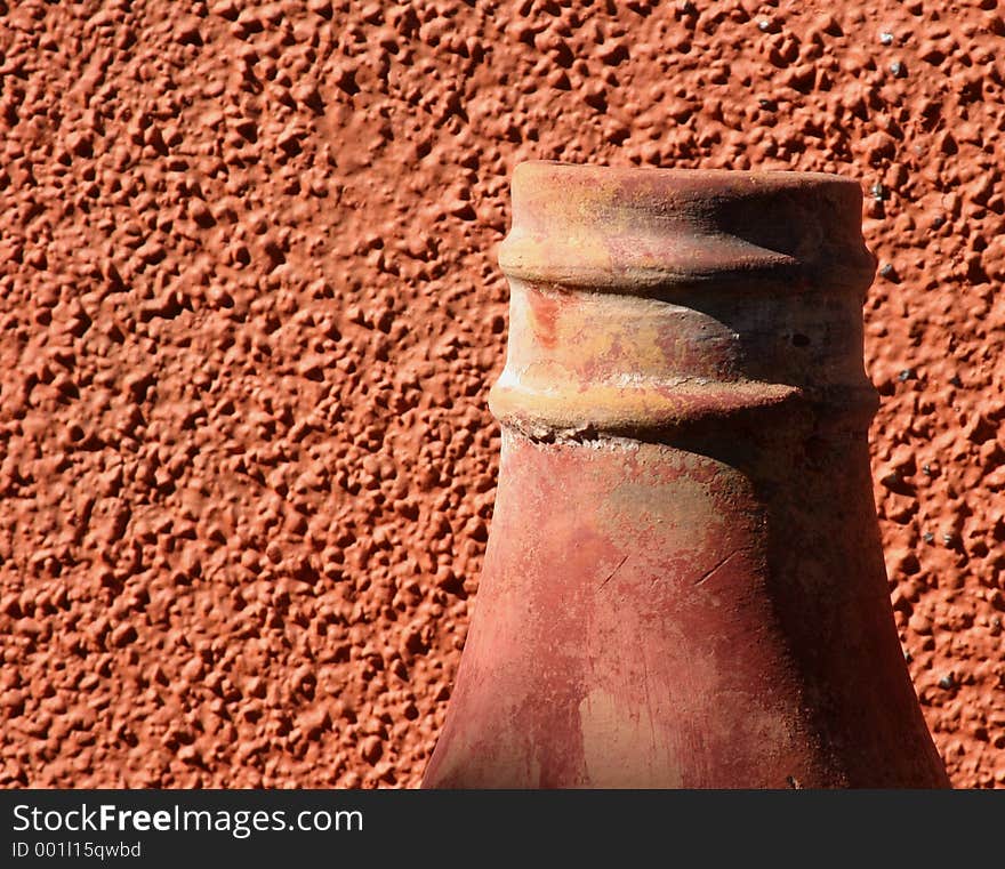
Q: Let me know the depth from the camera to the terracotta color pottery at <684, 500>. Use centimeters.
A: It's about 108.3 centimeters away.
